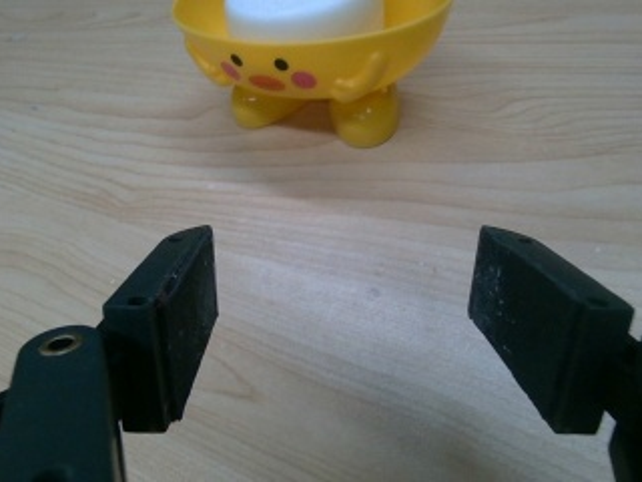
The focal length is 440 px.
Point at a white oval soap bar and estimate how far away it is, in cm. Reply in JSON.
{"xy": [265, 21], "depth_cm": 16.3}
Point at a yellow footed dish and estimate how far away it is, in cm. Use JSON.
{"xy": [342, 71], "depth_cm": 16.2}
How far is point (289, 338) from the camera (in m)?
0.153
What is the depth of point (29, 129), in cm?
27.4
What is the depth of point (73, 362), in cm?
6.2
